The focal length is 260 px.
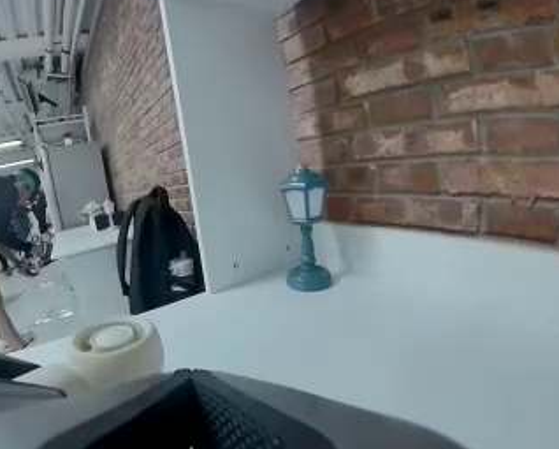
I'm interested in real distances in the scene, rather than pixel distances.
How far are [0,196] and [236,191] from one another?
1.531 metres

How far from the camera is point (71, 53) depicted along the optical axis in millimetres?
1989

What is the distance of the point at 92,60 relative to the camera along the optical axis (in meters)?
2.037

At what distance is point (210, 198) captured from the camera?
422mm

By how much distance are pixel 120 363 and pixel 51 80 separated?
4022 mm

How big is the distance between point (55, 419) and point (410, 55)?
58.4cm

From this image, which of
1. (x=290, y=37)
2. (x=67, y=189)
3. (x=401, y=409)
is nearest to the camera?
(x=401, y=409)

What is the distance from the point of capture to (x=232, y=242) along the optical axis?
46.2 cm

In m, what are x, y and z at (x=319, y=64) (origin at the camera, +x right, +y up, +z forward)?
(0.098, 0.334, 0.546)

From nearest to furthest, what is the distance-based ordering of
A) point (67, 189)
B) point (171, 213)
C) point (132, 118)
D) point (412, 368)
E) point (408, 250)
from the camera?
point (412, 368), point (408, 250), point (171, 213), point (132, 118), point (67, 189)

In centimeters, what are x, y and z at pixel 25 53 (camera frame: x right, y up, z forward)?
(-264.2, 207.5, 184.1)

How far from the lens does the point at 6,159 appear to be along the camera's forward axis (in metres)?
2.742

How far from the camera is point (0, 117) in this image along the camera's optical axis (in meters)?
2.538

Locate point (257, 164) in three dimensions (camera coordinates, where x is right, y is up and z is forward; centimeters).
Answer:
(-3.7, 10.8, 48.3)

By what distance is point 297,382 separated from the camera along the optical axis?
249 millimetres

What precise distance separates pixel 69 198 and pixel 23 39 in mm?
2045

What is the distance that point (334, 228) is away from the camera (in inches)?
20.51

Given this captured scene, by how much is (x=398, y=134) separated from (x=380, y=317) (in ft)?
1.024

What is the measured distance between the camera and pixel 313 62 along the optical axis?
21.78 inches

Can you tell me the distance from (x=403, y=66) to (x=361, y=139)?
15.4 cm

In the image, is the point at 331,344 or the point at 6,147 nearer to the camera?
the point at 331,344

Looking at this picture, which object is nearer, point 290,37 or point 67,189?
point 290,37

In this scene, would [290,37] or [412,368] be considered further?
[290,37]
